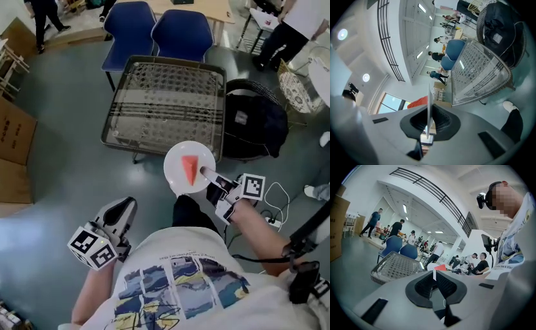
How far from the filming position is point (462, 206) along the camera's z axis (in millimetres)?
2369

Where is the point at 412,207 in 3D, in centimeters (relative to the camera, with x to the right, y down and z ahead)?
(-131.9, -253.4, 244.8)

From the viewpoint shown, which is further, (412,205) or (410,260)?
(412,205)

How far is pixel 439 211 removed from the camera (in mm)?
1792

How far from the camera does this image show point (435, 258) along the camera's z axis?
2.11 meters

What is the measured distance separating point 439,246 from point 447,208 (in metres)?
2.00

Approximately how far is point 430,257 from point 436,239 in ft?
10.97

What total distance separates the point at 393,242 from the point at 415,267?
35.60 inches

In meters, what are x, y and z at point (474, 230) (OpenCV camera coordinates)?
(3.217, -1.300, 2.958)

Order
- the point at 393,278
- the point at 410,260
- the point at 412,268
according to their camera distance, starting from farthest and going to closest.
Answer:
the point at 410,260, the point at 412,268, the point at 393,278

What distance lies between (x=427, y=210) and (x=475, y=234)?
3.65 metres

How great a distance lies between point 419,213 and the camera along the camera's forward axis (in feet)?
9.46

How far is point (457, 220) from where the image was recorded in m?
2.53

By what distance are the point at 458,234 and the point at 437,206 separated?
6.500ft

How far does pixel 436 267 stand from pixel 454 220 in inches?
104.95

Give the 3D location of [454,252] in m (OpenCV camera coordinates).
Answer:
(1.321, 0.318, 2.886)

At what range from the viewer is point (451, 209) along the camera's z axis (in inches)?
84.58

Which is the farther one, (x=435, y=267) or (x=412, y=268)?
(x=412, y=268)

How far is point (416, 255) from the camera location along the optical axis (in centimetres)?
118.9

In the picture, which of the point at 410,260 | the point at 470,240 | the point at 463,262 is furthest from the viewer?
the point at 470,240

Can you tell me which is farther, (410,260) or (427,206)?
(427,206)

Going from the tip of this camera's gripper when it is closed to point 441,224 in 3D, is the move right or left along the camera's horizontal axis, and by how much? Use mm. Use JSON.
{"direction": "right", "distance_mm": 523}

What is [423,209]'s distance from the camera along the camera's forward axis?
232.8 centimetres

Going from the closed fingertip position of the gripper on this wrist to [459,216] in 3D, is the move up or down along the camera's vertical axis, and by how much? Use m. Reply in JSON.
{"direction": "up", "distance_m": 1.904}

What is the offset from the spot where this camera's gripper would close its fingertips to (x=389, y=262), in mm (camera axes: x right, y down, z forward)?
(-552, 140, 351)

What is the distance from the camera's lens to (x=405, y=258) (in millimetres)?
780

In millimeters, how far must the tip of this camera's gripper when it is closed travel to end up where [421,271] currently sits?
695
